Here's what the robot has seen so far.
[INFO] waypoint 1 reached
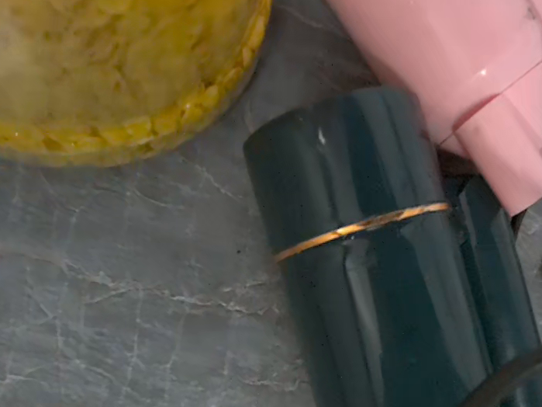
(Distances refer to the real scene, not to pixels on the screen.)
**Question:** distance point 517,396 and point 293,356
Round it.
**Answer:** Approximately 9 cm.

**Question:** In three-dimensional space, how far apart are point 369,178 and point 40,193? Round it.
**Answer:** Approximately 12 cm.

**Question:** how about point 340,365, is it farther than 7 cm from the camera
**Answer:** Yes.

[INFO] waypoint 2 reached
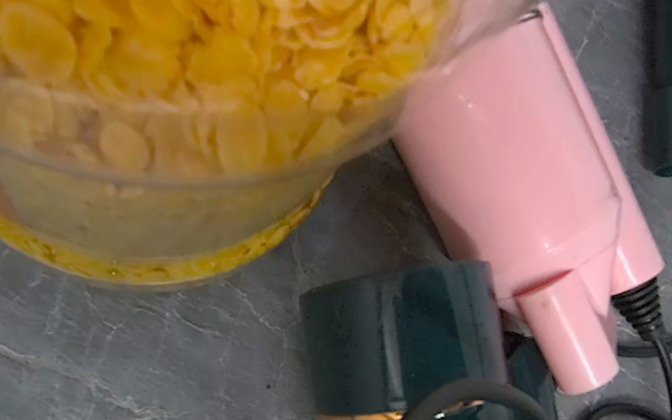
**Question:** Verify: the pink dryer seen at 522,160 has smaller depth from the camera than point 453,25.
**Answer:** No.

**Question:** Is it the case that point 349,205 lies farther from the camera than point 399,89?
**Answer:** Yes.

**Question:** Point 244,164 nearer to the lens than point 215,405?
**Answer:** Yes.

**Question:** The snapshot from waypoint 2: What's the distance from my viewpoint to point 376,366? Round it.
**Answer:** Approximately 16 cm.

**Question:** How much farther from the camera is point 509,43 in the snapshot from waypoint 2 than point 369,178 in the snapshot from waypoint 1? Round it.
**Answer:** 3 cm.

